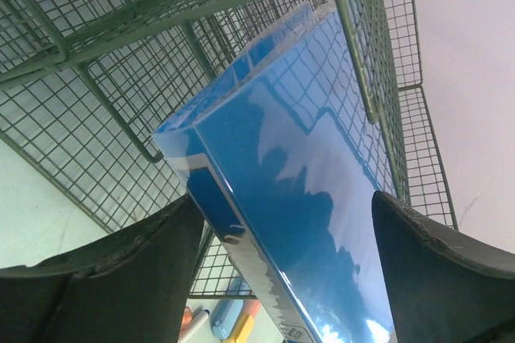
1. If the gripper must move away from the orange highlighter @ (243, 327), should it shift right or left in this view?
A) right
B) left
A)
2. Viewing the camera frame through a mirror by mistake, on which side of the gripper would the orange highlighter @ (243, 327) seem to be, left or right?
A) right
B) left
A)
